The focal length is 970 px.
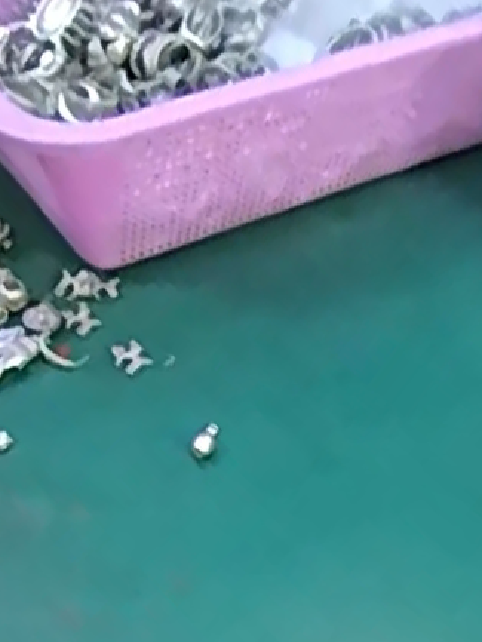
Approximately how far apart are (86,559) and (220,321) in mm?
122

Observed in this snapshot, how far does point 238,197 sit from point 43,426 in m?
0.133

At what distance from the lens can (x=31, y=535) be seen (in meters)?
0.305

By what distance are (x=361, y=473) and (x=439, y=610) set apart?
57mm

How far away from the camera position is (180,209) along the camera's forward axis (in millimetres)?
399

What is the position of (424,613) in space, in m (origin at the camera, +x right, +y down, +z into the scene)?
(0.055, 0.086, 0.281)

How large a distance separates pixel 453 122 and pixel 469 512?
0.699ft

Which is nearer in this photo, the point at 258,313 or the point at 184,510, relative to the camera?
the point at 184,510

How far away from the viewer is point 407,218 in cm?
44.6

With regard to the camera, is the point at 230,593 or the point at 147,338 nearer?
the point at 230,593

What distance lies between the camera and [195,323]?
15.07 inches

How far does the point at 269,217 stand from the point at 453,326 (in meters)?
0.098

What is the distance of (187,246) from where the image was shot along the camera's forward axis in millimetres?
420

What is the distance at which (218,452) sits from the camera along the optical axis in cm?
32.9

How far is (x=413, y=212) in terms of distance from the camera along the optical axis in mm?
449

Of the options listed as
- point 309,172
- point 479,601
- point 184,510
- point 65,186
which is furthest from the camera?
point 309,172

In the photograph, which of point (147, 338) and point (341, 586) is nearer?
point (341, 586)

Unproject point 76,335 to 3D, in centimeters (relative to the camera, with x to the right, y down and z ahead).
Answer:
(-6.4, 0.6, 37.6)

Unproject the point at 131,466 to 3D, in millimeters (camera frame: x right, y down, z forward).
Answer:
(-37, 49, 328)

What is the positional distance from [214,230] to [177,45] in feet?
0.413

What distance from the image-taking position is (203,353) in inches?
14.52

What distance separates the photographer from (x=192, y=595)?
28.9 centimetres

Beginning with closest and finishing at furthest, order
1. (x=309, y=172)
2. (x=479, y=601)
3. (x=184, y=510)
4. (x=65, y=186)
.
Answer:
(x=479, y=601), (x=184, y=510), (x=65, y=186), (x=309, y=172)
